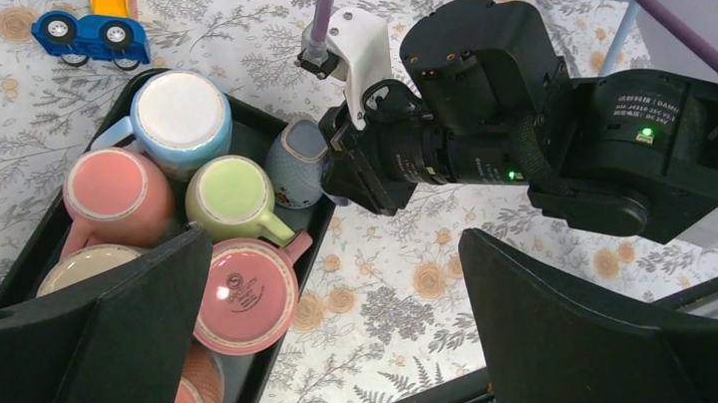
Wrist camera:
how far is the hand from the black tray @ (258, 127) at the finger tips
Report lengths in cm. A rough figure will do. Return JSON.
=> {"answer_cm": 34}
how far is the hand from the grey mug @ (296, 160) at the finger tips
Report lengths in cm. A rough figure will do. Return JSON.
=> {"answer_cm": 24}
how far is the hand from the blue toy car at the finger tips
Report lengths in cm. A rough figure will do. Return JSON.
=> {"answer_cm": 36}
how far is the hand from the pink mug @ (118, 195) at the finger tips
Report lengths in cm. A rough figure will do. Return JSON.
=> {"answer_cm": 24}
